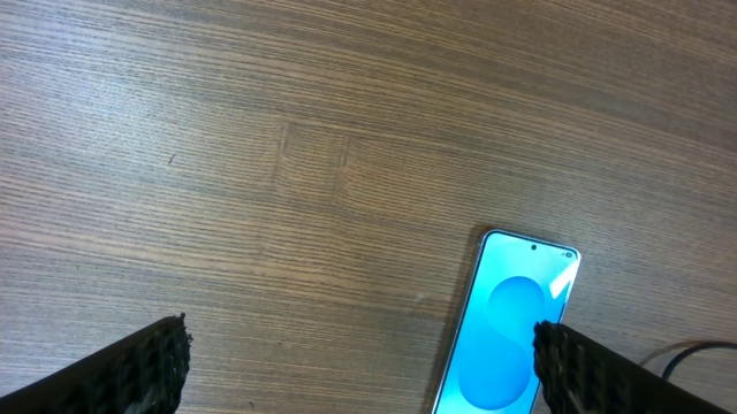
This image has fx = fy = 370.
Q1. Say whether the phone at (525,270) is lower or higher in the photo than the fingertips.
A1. Higher.

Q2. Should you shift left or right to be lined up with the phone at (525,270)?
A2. Right.

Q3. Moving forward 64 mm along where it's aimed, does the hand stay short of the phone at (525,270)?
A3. Yes.

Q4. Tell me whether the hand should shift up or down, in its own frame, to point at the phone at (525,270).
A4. Down.

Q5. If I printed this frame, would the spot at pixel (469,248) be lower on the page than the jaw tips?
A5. No.

